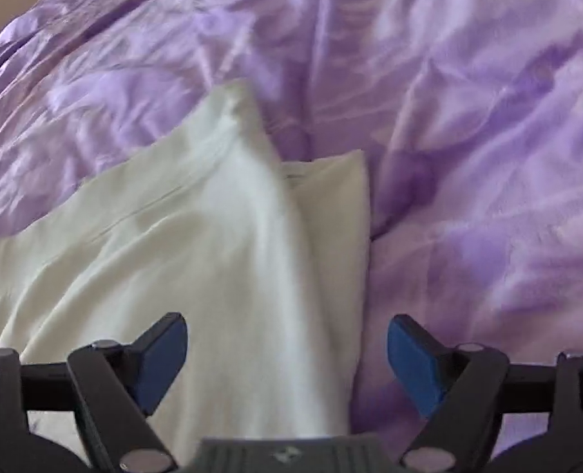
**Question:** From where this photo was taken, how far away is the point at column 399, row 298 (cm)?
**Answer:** 18.6 cm

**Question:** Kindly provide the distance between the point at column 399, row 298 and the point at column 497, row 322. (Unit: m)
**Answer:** 0.046 m

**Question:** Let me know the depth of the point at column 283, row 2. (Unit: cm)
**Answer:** 35.3 cm

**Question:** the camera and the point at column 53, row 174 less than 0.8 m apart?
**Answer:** Yep

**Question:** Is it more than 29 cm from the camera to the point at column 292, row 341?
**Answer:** Nope

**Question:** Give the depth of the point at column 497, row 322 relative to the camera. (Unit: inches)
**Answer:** 5.9 in

